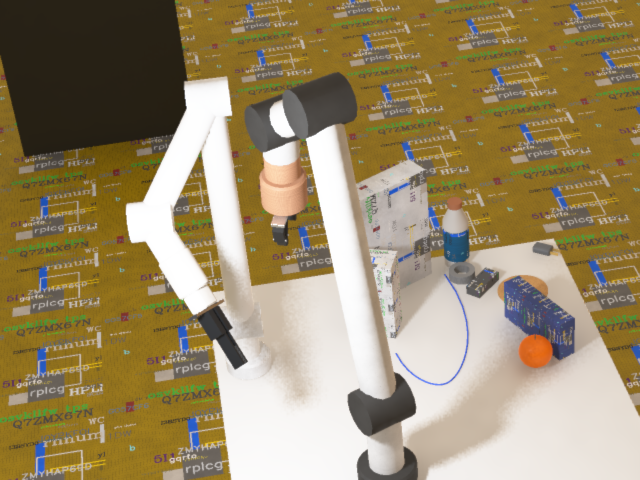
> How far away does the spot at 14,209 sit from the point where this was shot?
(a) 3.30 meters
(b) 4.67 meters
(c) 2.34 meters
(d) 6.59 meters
b
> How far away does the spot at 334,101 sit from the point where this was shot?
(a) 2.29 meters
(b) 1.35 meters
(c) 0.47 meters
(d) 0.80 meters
a
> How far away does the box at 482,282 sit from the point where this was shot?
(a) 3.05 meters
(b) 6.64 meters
a
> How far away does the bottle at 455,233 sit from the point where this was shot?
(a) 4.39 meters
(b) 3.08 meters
b
